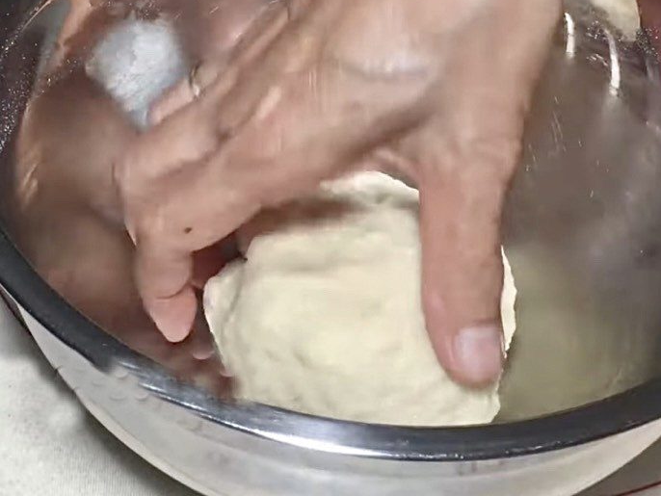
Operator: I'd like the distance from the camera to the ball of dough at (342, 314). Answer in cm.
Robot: It's 57.1 centimetres away.
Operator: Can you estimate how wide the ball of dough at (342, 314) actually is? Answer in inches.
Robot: Roughly 4.1 inches.
